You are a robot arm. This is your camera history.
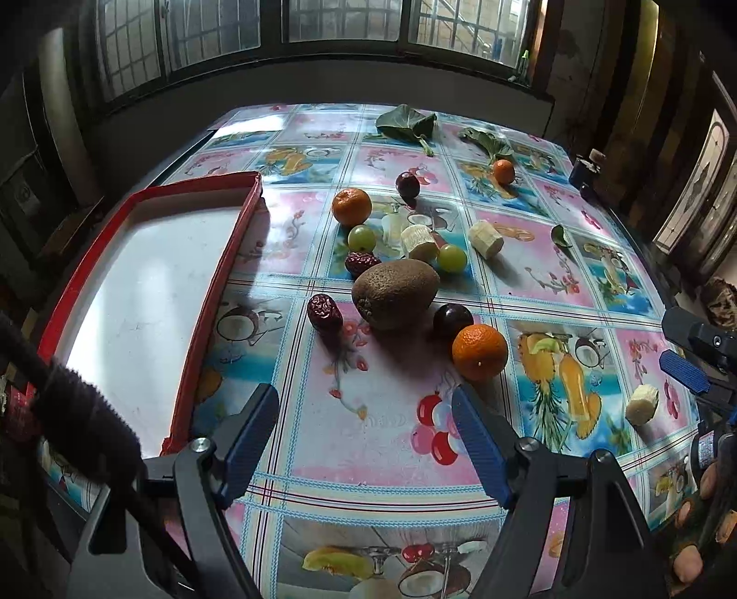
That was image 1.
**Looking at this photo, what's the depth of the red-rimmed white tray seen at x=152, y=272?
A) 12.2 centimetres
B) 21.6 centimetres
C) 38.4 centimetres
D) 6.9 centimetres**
B) 21.6 centimetres

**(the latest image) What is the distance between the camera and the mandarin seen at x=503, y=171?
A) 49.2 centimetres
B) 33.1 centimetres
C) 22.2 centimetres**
B) 33.1 centimetres

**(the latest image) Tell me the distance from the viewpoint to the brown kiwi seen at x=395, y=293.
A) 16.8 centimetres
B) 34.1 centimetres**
A) 16.8 centimetres

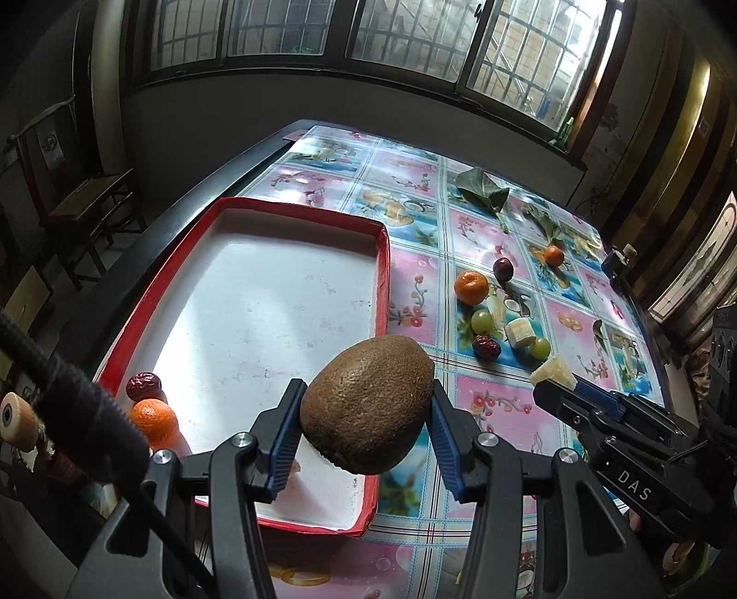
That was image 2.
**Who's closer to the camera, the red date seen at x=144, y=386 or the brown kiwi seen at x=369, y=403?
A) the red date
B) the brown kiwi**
B) the brown kiwi

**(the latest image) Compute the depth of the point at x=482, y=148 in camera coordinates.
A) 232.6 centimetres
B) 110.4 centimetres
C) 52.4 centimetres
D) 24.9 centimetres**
B) 110.4 centimetres

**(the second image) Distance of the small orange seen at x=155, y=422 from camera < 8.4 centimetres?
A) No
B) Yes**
A) No

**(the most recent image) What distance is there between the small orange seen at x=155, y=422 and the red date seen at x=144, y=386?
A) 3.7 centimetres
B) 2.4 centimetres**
A) 3.7 centimetres

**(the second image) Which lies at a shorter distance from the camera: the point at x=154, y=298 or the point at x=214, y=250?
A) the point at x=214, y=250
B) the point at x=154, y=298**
B) the point at x=154, y=298

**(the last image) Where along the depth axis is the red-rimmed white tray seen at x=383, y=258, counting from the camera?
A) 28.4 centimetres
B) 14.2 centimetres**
A) 28.4 centimetres

